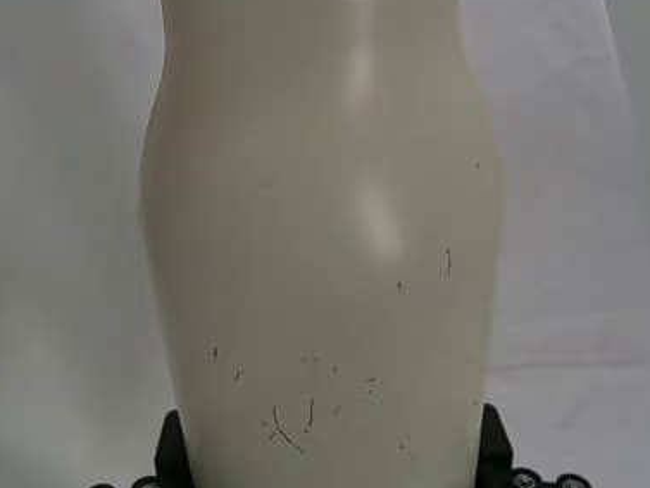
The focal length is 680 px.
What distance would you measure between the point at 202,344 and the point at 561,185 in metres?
0.440

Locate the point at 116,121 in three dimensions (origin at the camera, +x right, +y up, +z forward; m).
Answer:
(-0.104, 0.061, 0.332)

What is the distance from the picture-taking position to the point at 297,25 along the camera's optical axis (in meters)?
0.096

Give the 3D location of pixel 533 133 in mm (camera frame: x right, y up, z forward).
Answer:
(159, 84, 517)

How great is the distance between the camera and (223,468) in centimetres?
14.2

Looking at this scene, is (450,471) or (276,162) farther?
(450,471)

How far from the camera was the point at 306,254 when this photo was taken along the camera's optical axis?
109 millimetres

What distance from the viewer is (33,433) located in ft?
0.735

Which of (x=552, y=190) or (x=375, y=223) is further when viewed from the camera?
(x=552, y=190)

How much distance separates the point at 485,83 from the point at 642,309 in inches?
8.02

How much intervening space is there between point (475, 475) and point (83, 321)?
6.78 inches

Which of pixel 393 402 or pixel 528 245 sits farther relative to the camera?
pixel 528 245

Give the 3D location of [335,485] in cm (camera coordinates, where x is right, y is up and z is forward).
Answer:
(0.2, -4.8, 13.7)

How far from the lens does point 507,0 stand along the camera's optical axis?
0.526 m

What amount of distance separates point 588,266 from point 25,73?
40.6 cm

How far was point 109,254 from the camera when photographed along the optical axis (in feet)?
0.988

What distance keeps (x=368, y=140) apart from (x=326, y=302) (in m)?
0.028

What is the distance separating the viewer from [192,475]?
0.502ft

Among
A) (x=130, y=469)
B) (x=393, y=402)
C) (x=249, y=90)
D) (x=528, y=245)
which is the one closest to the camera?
(x=249, y=90)

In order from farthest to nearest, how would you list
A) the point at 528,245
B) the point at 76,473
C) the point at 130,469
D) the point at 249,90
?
the point at 528,245, the point at 130,469, the point at 76,473, the point at 249,90

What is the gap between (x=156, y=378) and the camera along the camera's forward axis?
326 mm

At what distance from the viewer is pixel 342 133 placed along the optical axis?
10.3 cm

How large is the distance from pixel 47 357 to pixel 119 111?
5.77 inches
